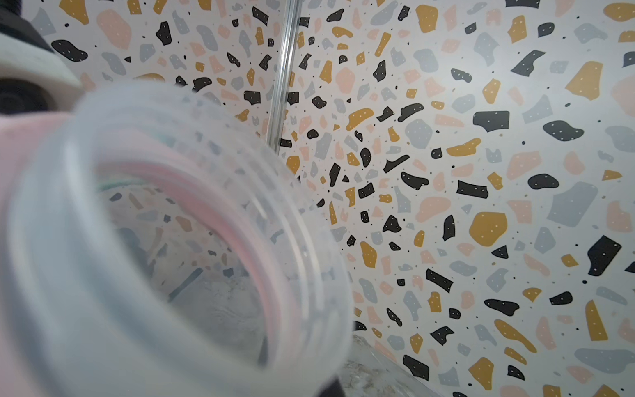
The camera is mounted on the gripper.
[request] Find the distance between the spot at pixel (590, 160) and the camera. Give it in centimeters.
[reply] 46.1 cm.
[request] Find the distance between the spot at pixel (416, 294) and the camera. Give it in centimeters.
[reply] 62.3 cm.
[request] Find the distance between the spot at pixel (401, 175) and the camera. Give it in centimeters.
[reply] 63.5 cm.
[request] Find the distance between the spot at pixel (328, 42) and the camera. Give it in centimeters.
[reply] 73.6 cm.
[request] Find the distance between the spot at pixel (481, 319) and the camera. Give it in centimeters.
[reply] 55.6 cm.
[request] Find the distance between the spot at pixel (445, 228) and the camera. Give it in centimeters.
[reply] 58.6 cm.
